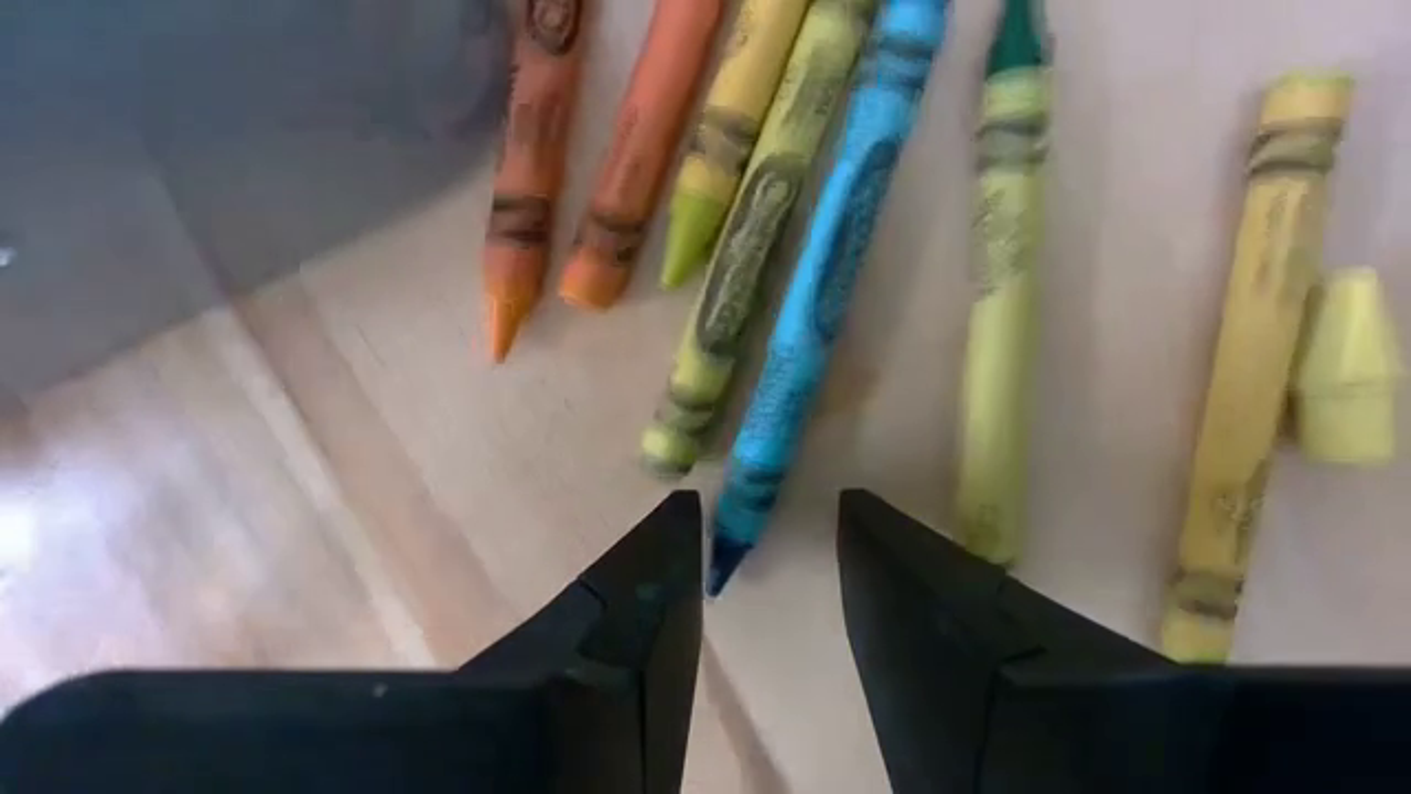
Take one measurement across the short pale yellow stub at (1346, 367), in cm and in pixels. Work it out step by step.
True size: about 2.6 cm
Edge pixels: (1341, 461), (1352, 267)
Size in the image = sqrt((1352 - 1341)^2 + (461 - 267)^2) = 194 px
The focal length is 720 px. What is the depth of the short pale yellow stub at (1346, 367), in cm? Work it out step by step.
Depth = focal length * true size / size in the image = 720 * 2.6 / 194 = 9.6 cm
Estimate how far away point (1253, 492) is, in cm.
9.9
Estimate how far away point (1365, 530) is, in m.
0.106
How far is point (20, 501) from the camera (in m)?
0.125
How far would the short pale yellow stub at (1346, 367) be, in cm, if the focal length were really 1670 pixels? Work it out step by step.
Depth = focal length * true size / size in the image = 1670 * 2.6 / 194 = 22.4 cm
